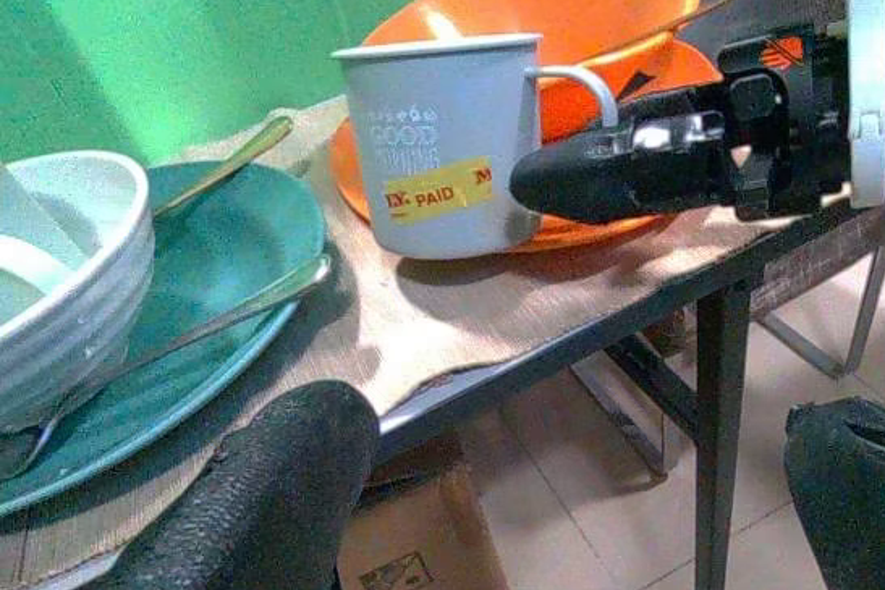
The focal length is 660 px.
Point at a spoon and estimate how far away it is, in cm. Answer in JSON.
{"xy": [279, 126], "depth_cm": 33.3}
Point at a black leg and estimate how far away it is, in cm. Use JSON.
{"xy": [717, 466], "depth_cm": 51.0}
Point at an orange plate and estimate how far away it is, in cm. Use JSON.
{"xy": [681, 67], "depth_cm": 35.2}
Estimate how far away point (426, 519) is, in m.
0.478
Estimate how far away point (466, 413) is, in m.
0.262
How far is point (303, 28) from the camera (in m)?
0.433
